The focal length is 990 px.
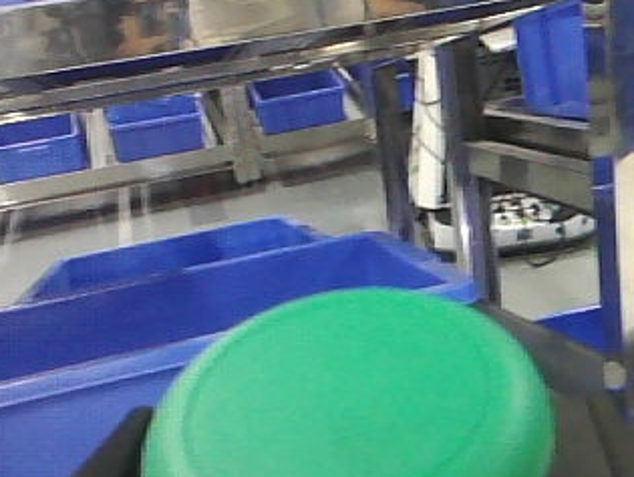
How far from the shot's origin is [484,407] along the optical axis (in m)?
0.082

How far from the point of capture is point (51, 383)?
2.042ft

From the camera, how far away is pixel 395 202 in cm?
136.4

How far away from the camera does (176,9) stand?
0.567 m

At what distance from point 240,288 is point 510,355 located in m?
0.880

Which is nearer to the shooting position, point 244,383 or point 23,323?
point 244,383

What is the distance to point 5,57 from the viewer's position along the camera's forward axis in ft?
1.840

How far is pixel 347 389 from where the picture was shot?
8.8cm

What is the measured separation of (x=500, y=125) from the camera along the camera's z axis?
127.4 centimetres

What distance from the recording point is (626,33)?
2.050 feet

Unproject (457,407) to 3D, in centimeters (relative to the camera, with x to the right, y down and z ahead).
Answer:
(1.2, 1.4, 8.3)

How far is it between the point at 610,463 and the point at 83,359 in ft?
2.915

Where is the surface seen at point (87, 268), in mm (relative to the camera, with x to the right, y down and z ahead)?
(-307, 40, 1355)

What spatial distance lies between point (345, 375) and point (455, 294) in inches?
22.37

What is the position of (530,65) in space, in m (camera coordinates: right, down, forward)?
(0.290, -0.236, 1.336)

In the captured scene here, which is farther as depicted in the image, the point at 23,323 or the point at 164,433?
the point at 23,323

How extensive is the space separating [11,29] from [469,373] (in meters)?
0.519

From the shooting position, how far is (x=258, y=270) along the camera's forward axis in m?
0.969

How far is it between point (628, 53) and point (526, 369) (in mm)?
586

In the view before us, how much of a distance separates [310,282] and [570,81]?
50.3 centimetres
